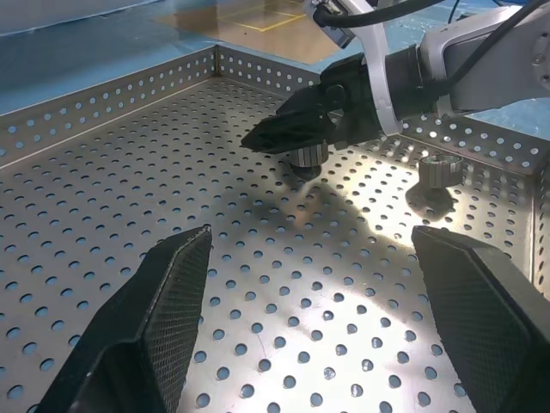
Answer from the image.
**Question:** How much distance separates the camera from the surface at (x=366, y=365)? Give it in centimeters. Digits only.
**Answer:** 17.7

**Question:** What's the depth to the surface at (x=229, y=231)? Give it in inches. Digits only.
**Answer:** 9.7

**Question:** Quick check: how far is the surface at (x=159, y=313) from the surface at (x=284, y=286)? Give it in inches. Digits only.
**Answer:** 6.0

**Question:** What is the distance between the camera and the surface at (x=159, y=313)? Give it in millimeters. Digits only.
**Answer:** 65

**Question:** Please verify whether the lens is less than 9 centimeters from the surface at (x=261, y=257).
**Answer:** no

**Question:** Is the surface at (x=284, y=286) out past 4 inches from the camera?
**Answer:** yes

